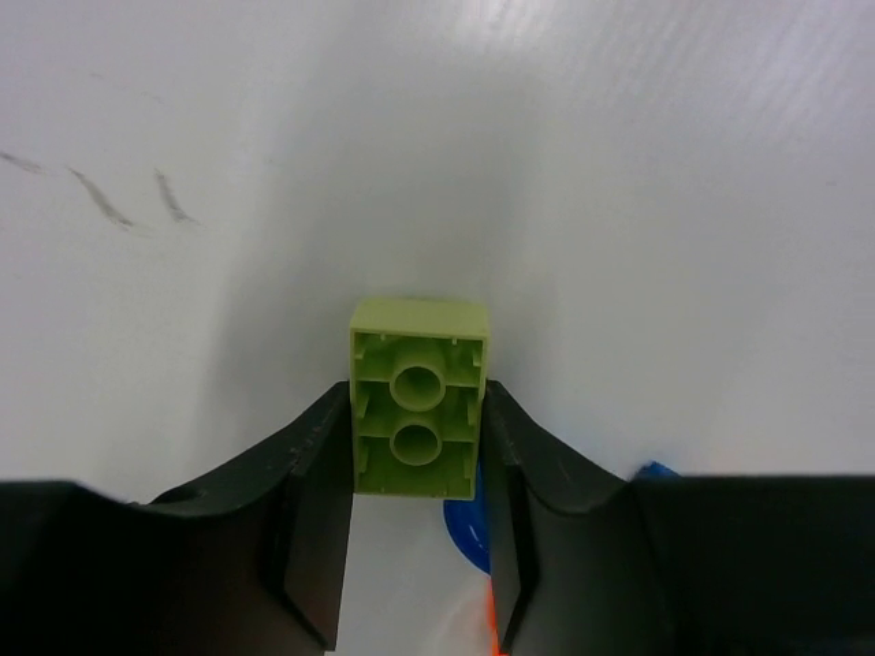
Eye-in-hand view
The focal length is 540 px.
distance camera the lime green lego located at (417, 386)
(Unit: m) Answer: roughly 0.128 m
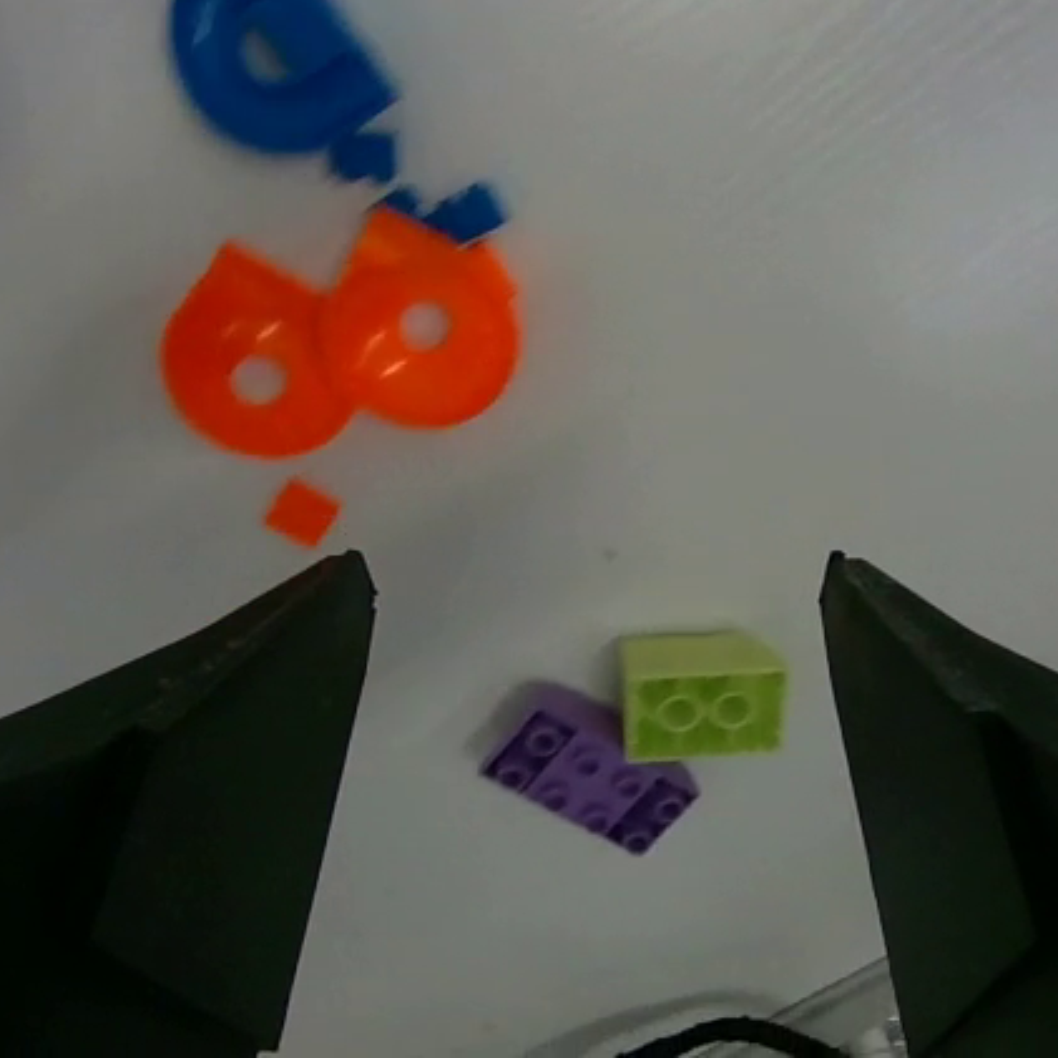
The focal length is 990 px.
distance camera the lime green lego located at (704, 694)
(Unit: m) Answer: roughly 0.291 m
